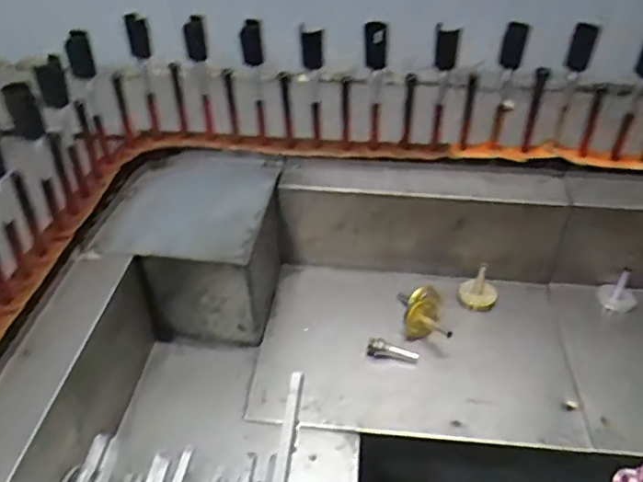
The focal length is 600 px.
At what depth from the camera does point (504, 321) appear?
1.030 meters

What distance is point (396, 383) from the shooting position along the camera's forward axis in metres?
0.926

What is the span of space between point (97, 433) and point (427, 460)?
1.534 feet

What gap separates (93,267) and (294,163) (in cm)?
38.6

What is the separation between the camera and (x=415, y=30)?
91.1 cm

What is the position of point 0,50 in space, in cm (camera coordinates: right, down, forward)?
(-84.0, -49.9, 156.4)

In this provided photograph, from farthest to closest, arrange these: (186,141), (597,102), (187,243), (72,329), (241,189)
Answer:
(597,102), (186,141), (241,189), (187,243), (72,329)

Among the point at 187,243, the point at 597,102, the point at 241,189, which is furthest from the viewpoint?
the point at 597,102

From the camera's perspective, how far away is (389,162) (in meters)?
1.069

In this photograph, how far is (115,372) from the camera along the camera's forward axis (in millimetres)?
810

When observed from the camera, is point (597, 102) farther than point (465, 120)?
Yes

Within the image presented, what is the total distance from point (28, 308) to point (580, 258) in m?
0.936

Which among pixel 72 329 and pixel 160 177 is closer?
pixel 72 329

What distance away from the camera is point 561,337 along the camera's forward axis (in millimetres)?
1034

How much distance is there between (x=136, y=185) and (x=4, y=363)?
0.409m

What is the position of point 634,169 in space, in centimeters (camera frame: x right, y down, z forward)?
(53.8, -12.3, 102.8)

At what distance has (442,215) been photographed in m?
1.054

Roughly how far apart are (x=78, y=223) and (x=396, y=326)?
0.536 metres

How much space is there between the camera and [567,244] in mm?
1096

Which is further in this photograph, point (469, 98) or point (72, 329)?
point (469, 98)

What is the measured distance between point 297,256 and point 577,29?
1.957ft

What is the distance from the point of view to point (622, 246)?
108.4 centimetres

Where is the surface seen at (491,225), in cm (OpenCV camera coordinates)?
(30.6, -2.7, 107.4)
